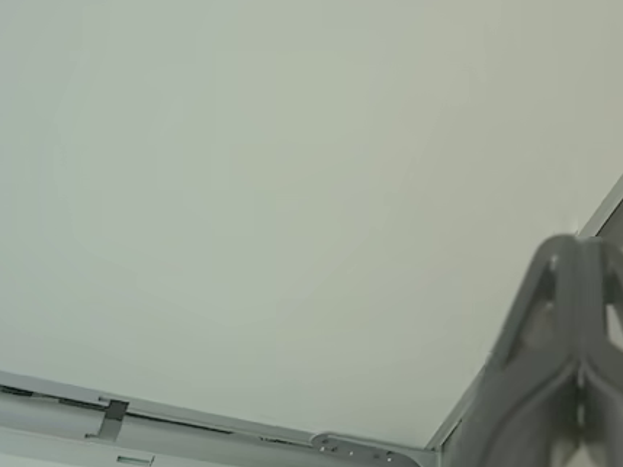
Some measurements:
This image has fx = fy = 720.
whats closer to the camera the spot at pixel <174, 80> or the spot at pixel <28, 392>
The spot at pixel <174, 80>.
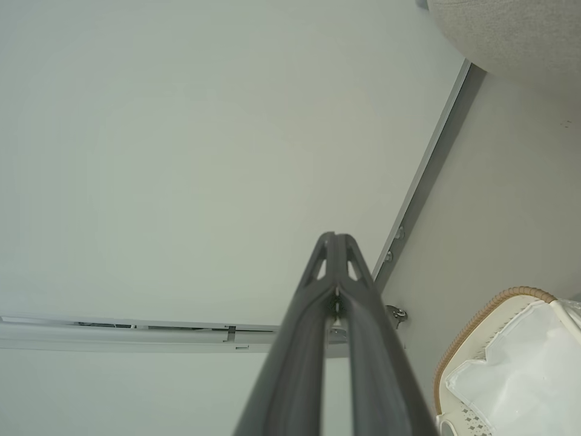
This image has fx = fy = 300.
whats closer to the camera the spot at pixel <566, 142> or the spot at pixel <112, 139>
The spot at pixel <566, 142>.
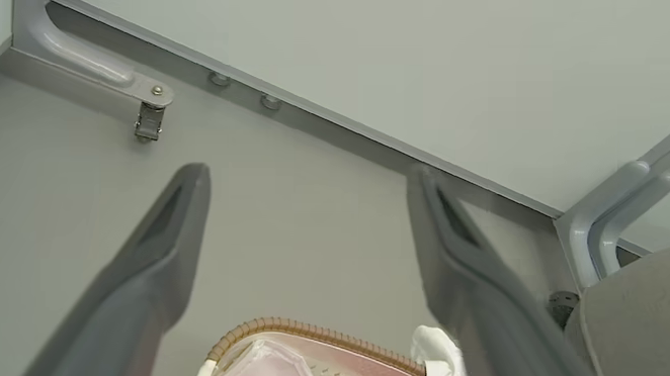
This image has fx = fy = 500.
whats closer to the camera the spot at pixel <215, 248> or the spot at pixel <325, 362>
The spot at pixel <325, 362>.
